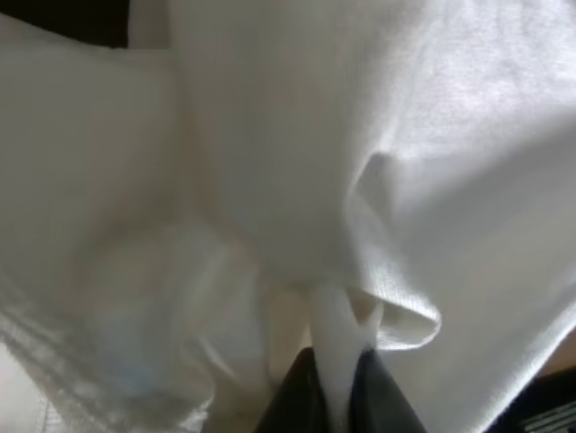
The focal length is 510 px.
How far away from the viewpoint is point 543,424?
352 mm

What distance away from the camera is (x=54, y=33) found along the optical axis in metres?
0.107

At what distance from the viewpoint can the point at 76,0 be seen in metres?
0.103

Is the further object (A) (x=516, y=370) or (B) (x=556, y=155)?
(A) (x=516, y=370)

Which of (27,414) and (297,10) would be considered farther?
(27,414)

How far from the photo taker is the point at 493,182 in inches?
6.66

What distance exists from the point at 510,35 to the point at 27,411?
19.6 cm

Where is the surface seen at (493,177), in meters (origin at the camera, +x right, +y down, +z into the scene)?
(0.070, -0.013, 0.168)

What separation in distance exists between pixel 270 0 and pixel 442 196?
8.7 centimetres

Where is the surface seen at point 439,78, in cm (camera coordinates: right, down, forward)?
(4.2, -3.8, 13.6)

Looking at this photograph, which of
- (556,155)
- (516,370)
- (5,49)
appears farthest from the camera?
(516,370)

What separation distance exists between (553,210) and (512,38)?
8.4 cm

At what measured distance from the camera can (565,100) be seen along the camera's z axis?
0.158m

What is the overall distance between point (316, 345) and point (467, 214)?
10.4 cm

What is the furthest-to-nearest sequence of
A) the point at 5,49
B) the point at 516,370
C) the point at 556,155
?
the point at 516,370 > the point at 556,155 > the point at 5,49

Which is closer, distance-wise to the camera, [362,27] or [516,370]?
[362,27]

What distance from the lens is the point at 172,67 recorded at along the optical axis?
116 mm

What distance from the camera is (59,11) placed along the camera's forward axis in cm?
10.4

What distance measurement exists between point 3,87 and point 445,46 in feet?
0.339

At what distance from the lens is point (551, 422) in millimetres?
356

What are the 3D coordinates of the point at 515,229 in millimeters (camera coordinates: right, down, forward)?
(87, 5, 189)

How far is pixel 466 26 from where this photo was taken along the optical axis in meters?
0.129

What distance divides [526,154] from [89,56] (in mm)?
136
